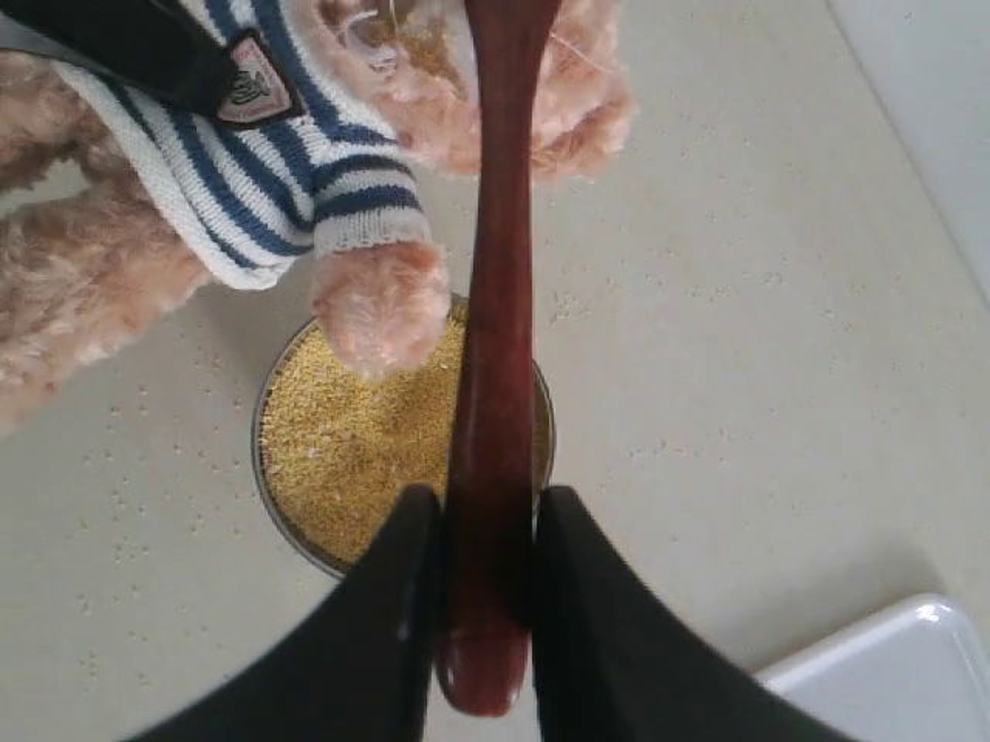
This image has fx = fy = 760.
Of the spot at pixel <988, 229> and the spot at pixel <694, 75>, the spot at pixel <694, 75> is lower.
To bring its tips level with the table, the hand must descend 11.5 inches.
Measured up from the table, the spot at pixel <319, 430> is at 1.9 inches.
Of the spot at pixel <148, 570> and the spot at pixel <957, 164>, the spot at pixel <148, 570> is lower.
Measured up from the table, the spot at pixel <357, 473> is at 1.6 inches.
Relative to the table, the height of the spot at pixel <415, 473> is 1.5 inches.
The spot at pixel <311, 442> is 1.9 inches above the table.
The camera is 16.2 inches above the table.
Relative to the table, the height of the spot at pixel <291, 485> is 2.1 inches.
